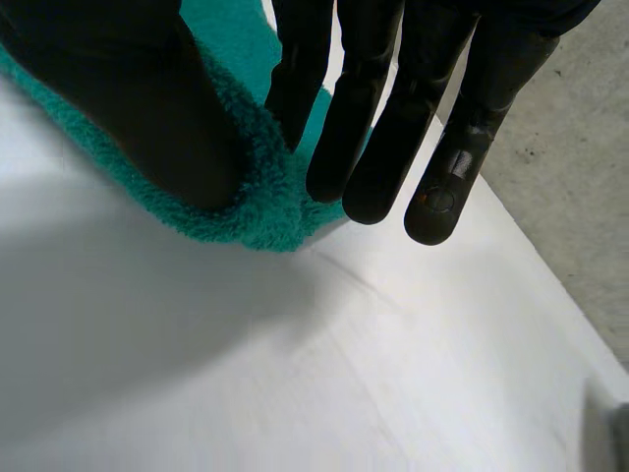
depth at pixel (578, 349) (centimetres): 44.7
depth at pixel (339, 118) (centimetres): 13.6
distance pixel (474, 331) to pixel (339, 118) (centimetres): 21.3
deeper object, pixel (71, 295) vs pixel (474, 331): pixel (474, 331)
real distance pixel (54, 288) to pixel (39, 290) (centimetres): 0.4
